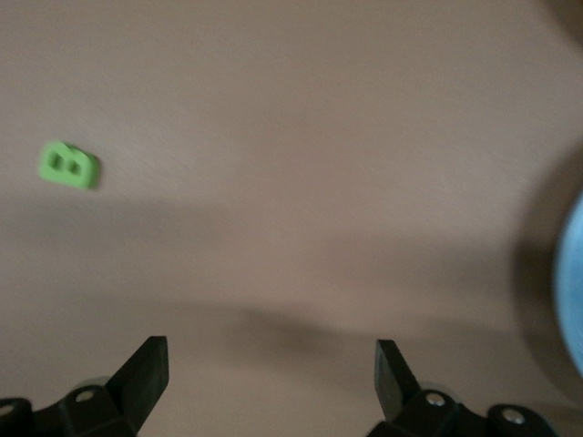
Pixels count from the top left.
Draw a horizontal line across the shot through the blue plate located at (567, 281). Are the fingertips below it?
yes

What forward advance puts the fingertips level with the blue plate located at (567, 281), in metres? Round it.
0.04 metres

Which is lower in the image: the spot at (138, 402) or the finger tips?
the spot at (138, 402)

